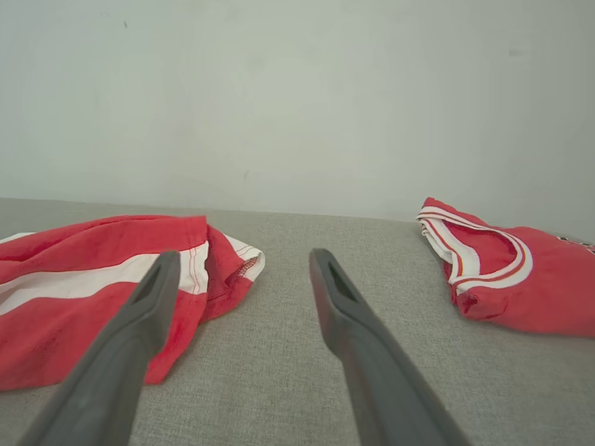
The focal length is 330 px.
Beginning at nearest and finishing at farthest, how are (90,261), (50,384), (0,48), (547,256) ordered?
(50,384), (90,261), (547,256), (0,48)

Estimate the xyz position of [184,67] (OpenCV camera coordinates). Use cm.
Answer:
(-18.4, -25.4, 52.6)

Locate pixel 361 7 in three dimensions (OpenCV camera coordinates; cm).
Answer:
(8.8, -30.2, 48.7)

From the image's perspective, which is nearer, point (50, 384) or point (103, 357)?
point (103, 357)

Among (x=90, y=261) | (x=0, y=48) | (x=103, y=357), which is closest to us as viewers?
(x=103, y=357)

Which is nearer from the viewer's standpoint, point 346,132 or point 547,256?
point 547,256

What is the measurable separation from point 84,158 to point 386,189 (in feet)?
1.89

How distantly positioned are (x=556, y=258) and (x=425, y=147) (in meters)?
0.29

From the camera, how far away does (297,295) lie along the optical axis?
28.6 centimetres

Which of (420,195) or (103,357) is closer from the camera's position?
(103,357)

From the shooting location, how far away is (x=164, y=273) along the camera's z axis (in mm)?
92

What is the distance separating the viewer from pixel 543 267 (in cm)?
30.4

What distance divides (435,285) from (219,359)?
0.21 metres

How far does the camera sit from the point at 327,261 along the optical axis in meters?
0.10

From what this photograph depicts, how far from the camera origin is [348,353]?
0.264ft

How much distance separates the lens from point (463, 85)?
0.52 metres

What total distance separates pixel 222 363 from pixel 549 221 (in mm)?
623

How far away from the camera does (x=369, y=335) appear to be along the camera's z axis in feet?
0.26

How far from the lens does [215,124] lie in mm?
561

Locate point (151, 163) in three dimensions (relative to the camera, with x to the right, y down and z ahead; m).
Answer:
(-0.277, -0.115, 0.595)

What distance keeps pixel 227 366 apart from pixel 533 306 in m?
0.24

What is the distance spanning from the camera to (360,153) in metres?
0.57

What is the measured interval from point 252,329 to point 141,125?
481 mm
